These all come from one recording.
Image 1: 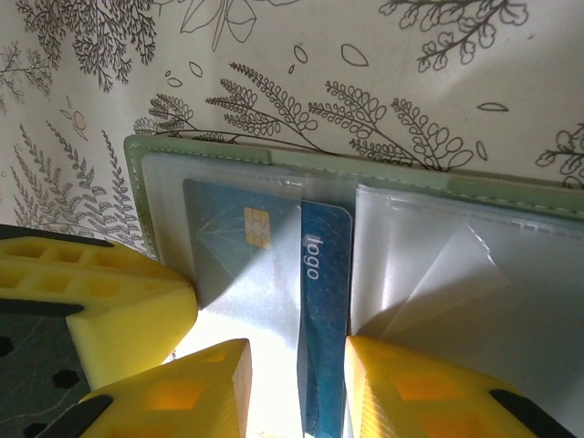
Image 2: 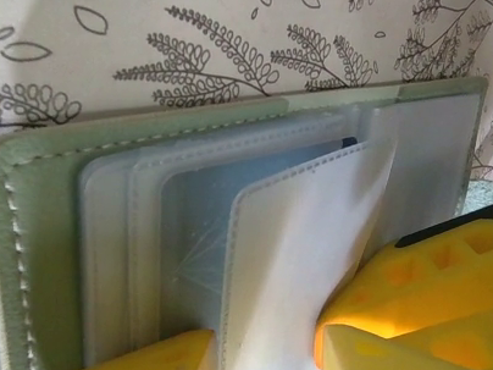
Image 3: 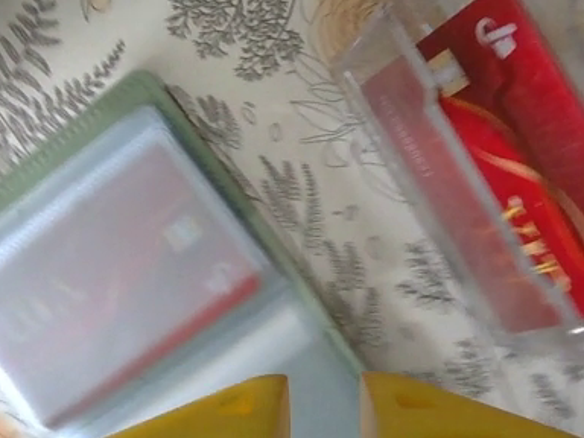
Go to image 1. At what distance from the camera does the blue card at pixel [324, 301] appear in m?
Maybe 0.096 metres.

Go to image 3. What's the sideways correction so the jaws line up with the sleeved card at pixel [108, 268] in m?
0.065 metres to the left, approximately.

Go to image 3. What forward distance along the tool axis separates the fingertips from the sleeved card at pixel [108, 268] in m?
The sleeved card at pixel [108, 268] is 0.084 metres ahead.

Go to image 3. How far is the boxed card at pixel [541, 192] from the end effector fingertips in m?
Roughly 0.085 metres.

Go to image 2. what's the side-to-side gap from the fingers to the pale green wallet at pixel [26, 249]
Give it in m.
For the pale green wallet at pixel [26, 249]: 0.036 metres to the left.

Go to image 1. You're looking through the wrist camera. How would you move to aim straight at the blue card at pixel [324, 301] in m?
0.007 metres to the right and 0.011 metres up to line up with the blue card at pixel [324, 301].

